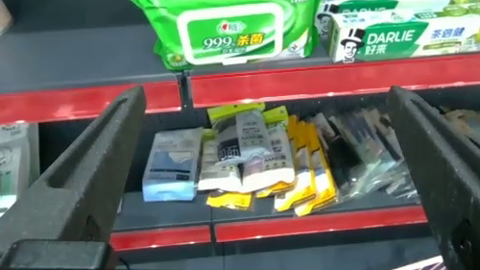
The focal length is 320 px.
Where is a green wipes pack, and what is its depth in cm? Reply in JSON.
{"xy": [231, 14], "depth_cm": 33.4}
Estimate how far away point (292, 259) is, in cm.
97.4
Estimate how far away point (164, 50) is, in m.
0.405
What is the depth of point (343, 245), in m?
1.012
